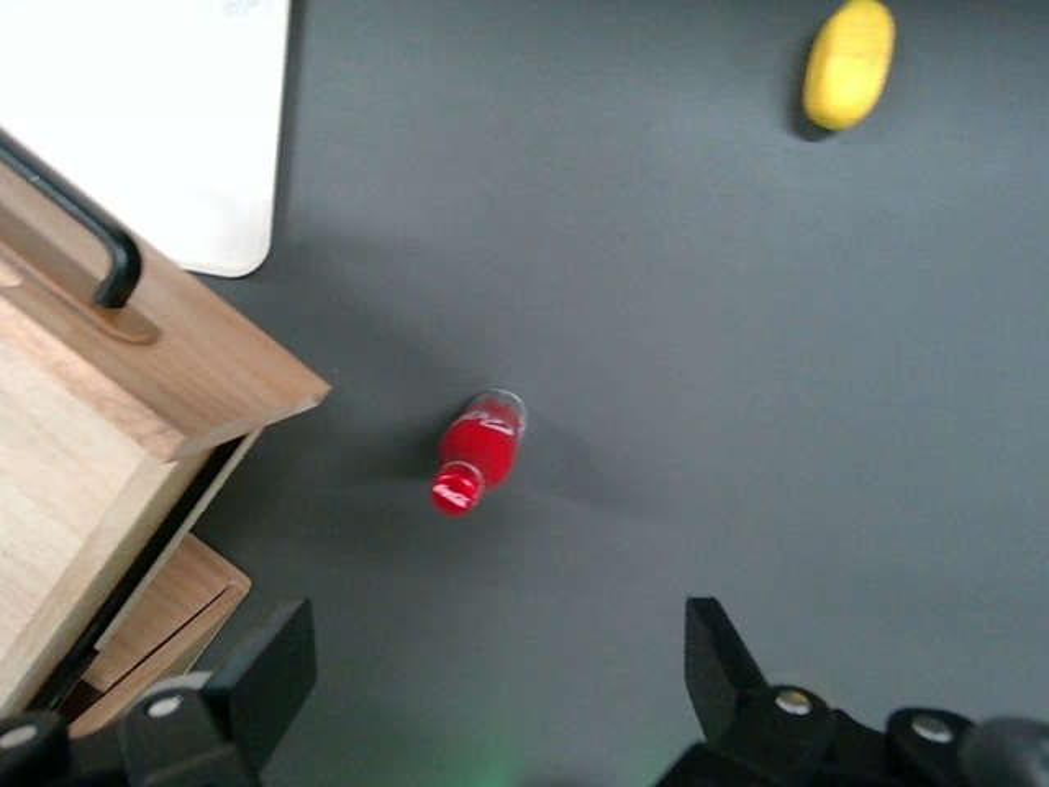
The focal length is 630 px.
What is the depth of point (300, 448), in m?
0.575
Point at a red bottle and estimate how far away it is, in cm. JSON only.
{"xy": [482, 438], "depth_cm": 43.0}
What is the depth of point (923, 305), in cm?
51.8
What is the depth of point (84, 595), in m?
0.299
